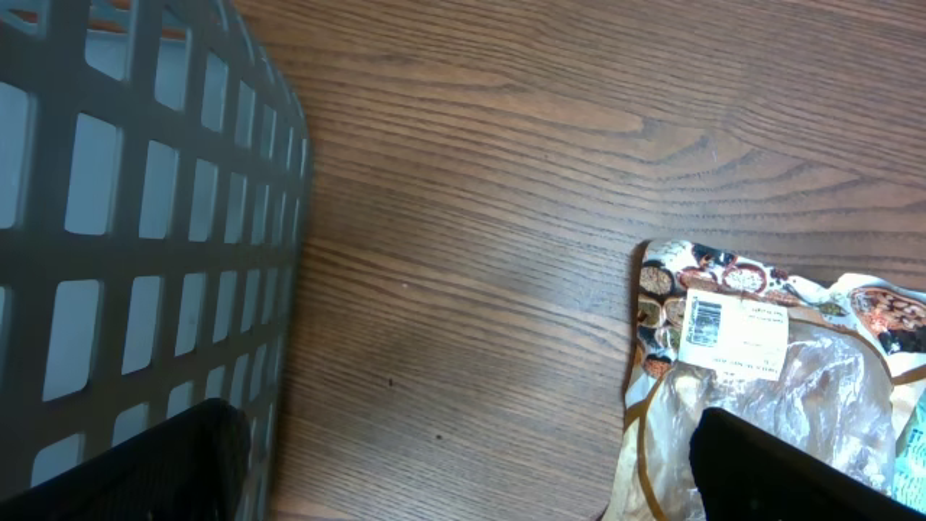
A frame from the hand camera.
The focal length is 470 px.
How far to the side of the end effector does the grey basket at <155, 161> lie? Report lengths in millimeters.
left by 88
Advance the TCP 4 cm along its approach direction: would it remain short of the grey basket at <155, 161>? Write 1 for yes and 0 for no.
1
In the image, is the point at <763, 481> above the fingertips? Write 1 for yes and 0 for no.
0
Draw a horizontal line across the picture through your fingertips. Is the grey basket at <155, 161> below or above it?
above
